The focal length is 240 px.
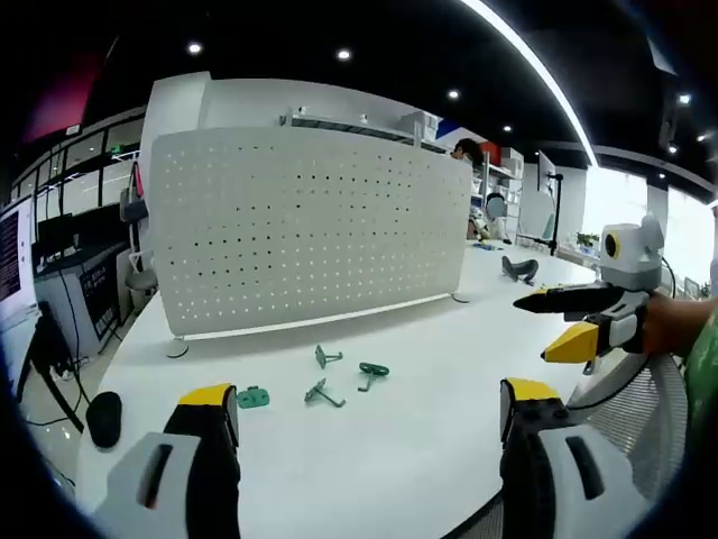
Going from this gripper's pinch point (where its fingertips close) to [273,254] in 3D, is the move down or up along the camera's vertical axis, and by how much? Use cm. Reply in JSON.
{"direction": "up", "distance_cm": 8.6}

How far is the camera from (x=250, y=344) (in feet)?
1.234

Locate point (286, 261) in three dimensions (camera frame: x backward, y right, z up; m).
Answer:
(-0.405, -0.139, 0.025)

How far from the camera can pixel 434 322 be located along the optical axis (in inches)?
19.46

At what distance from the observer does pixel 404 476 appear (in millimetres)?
174

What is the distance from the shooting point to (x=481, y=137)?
3731 millimetres

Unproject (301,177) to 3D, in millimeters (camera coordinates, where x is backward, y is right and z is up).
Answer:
(-370, -109, 165)

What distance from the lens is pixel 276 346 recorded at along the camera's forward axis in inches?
14.99

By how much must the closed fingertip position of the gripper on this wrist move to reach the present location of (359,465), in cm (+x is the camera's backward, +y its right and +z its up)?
(-6.4, -0.3, -14.6)

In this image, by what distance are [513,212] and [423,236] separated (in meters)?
4.724

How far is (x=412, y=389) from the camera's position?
306 millimetres

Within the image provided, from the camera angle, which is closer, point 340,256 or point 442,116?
point 340,256

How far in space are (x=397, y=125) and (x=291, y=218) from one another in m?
3.246

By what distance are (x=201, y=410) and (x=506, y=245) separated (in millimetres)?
2046

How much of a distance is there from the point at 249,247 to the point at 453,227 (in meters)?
0.478

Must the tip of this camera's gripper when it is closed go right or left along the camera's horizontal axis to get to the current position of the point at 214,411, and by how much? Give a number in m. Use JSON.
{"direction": "left", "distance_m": 0.058}

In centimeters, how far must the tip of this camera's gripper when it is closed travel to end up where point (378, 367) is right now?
22.1

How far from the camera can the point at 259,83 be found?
1.910 metres

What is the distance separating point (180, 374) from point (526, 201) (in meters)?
5.963

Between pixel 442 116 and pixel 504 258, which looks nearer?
pixel 504 258

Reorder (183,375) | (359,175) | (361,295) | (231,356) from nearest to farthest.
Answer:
(183,375) → (231,356) → (359,175) → (361,295)

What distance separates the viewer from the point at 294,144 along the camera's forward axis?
1.127ft

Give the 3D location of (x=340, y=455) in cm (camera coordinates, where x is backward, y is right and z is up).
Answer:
(-19.9, -2.6, -19.2)

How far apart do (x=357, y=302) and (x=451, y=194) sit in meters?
0.348

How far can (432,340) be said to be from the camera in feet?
1.405

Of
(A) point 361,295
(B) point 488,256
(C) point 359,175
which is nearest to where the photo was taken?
(C) point 359,175

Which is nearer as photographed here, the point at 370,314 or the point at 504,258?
the point at 370,314
